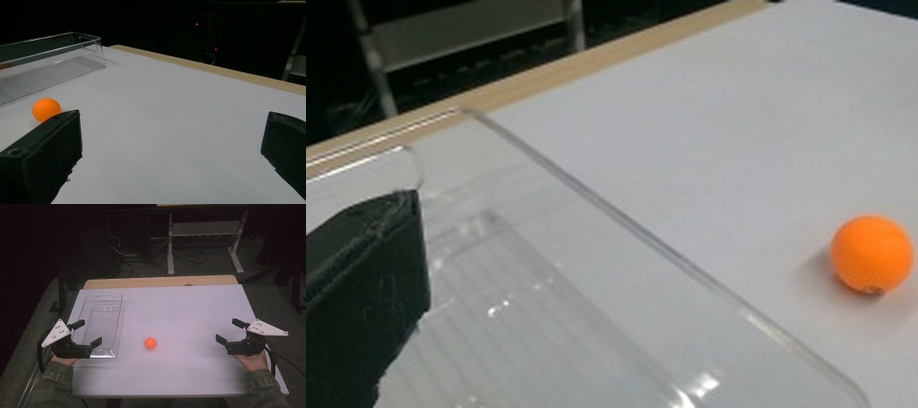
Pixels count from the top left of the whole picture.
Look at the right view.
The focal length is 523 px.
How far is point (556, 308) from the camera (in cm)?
27.9
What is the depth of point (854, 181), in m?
0.366
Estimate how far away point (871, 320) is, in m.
0.267
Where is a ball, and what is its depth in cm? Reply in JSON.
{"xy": [873, 253], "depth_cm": 26.0}
